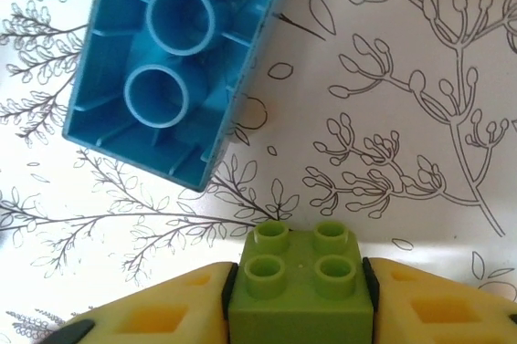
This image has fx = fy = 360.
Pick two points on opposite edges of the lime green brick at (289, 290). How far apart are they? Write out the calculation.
Real span ≈ 3.2 cm
Opposite edges: (232, 290), (370, 290)
Span in the image = 370 - 232 = 138 px
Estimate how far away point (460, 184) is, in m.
0.10
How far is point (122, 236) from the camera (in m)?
0.11
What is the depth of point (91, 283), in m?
0.11
